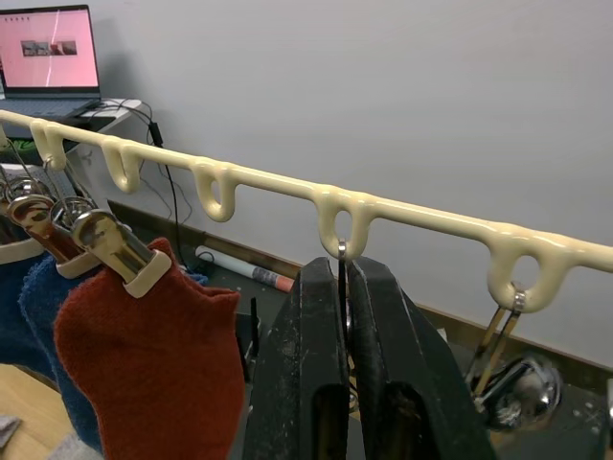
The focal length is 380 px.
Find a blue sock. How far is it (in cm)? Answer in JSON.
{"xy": [41, 287], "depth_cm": 14.7}
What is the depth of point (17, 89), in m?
1.08
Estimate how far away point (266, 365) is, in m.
0.07
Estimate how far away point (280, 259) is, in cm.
125.7
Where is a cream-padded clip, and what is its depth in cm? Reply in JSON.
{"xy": [160, 264], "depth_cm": 13.9}
